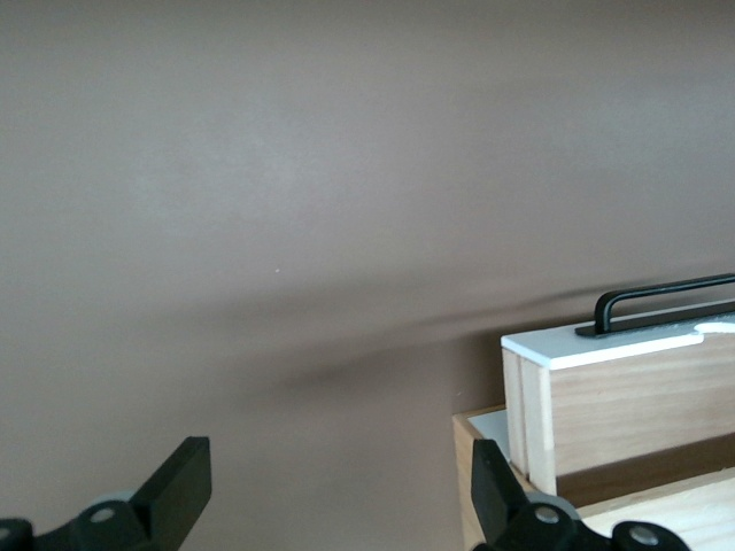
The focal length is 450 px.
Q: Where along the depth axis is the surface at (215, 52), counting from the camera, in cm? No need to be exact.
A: Somewhere near 44 cm.
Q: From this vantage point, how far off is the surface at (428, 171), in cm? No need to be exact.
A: It's roughly 49 cm from the lens.
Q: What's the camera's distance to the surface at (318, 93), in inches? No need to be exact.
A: It's about 18 in away.
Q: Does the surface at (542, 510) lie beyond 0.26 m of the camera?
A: No.
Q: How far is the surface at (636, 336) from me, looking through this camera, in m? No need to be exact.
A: Around 0.39 m.
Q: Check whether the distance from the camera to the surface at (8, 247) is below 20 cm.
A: No.
